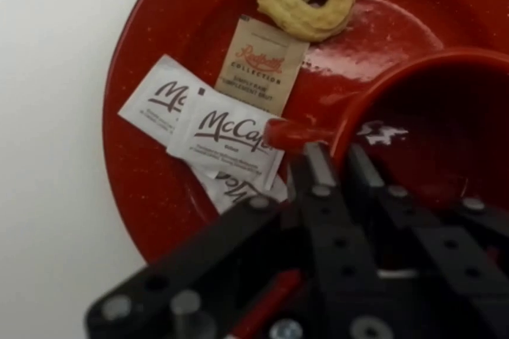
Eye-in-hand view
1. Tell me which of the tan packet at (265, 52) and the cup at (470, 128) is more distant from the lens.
The tan packet
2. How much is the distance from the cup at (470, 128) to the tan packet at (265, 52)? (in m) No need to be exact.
0.12 meters
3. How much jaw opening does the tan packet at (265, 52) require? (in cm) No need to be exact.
4 centimeters
